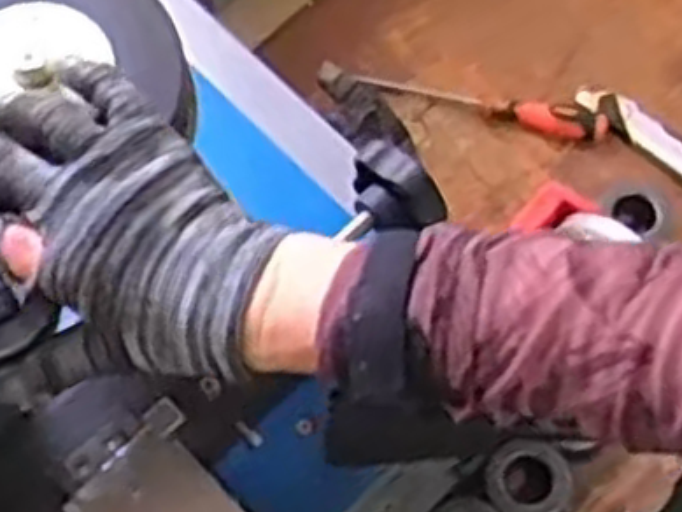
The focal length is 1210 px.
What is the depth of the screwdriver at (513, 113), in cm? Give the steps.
Edge pixels: (334, 81), (605, 116)
Real span across the view ≈ 23.4 cm
Span in pixels = sqrt((605 - 334)^2 + (116 - 81)^2) = 273 px
Depth = focal length * real span / span in pixels = 1210 * 23.4 / 273 = 103.7 cm
